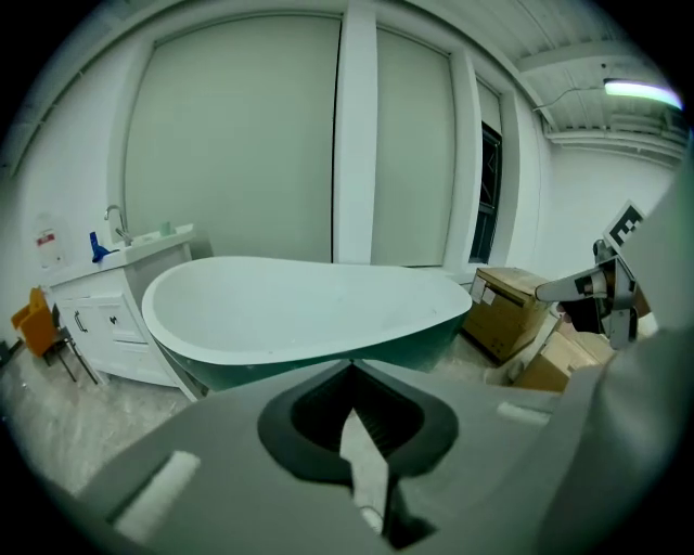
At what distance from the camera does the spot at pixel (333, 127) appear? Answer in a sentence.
Along the camera's viewing axis, the spot at pixel (333, 127) is 29.3in out.
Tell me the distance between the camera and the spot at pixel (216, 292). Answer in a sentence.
The spot at pixel (216, 292) has a depth from the camera of 22.3in.
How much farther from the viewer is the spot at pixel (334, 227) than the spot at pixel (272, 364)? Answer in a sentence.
Behind the spot at pixel (272, 364), at a greater camera distance, sits the spot at pixel (334, 227), by 27.7in.
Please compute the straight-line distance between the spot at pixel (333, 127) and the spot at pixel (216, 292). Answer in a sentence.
From the spot at pixel (333, 127) to the spot at pixel (216, 292) it is 41.6in.
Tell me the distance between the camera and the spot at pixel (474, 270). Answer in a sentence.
From the viewpoint of this photo, the spot at pixel (474, 270) is 52.1in away.
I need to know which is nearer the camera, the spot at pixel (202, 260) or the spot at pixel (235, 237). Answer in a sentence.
Between the spot at pixel (202, 260) and the spot at pixel (235, 237), the one that comes first in depth is the spot at pixel (202, 260).
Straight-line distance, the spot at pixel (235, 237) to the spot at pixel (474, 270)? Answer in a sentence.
Going straight from the spot at pixel (235, 237) to the spot at pixel (474, 270) covers 75.4in.
